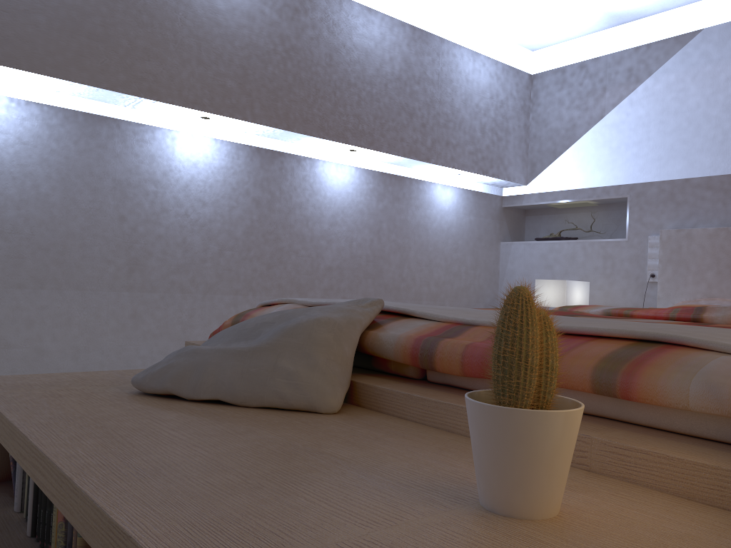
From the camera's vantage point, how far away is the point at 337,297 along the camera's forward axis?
3889mm

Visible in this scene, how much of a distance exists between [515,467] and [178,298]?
276 centimetres

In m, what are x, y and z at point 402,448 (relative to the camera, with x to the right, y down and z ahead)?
(0.06, 0.29, 1.03)

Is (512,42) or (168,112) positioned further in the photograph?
(512,42)

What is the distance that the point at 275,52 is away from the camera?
333 cm

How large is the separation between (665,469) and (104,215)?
2.75 metres

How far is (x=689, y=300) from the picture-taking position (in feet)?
12.1

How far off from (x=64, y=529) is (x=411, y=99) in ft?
11.0

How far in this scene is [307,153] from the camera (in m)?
3.73

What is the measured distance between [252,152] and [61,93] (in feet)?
3.26

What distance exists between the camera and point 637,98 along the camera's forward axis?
4096 millimetres

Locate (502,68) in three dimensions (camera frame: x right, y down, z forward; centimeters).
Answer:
(98, -147, 452)

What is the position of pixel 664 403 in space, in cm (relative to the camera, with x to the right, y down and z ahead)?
(45, 20, 96)

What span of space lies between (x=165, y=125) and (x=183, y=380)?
217 cm

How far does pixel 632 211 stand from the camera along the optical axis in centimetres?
408

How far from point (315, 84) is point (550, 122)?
6.43 ft

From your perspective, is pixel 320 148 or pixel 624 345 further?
pixel 320 148

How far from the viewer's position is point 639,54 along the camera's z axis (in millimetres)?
4100

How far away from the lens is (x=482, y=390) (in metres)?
0.84

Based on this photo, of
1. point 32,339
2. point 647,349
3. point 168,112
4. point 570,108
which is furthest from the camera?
point 570,108

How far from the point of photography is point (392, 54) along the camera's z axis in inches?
152

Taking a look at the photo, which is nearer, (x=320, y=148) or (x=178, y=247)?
(x=178, y=247)

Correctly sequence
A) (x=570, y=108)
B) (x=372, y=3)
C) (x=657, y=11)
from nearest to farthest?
1. (x=372, y=3)
2. (x=657, y=11)
3. (x=570, y=108)
